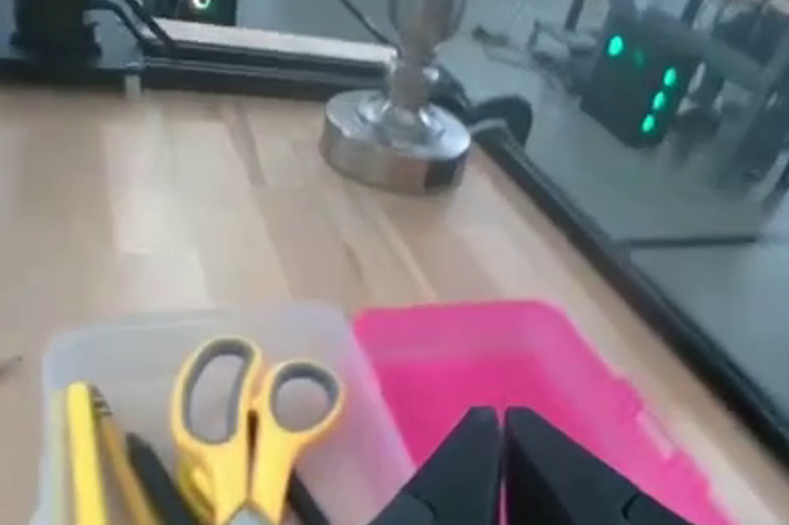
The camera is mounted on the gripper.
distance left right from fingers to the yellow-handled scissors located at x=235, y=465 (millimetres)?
Left: 93 mm.
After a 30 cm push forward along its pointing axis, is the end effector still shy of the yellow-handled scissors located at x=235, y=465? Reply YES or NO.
NO.
